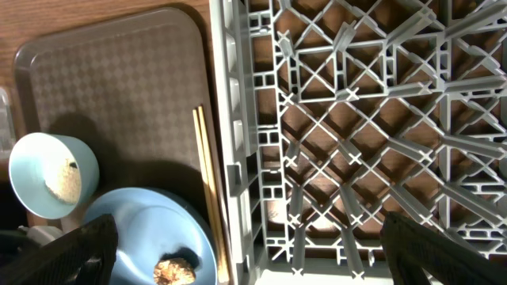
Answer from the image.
<question>In 3D, how far are the fingertips from the plate near (164, 232)? I need it in meters. Return JSON.</question>
<answer>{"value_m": 0.314}</answer>
<question>Find the left/right offset of the light-blue cup near (36, 150) relative to the tips of the gripper. I need it in meters. Return JSON. Count right as positive.</question>
<answer>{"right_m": -0.301}</answer>
<question>How much further along its pointing direction must the tool tip go to reach the level of the light-blue cup near (36, 150)? I need it in meters. Return JSON.</question>
<answer>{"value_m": 0.244}</answer>
